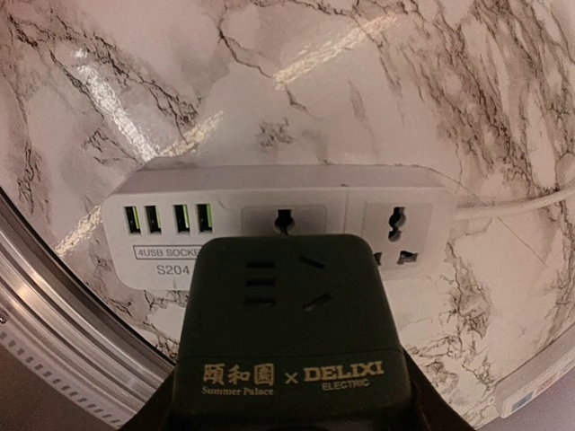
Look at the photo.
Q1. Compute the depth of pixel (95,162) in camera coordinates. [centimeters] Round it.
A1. 14 cm

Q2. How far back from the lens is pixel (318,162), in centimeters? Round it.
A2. 15 cm

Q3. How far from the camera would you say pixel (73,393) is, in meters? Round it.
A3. 0.22 m

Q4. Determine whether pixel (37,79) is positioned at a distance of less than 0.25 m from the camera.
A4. yes

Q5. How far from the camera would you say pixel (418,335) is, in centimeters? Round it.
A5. 21 cm

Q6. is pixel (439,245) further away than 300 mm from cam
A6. no

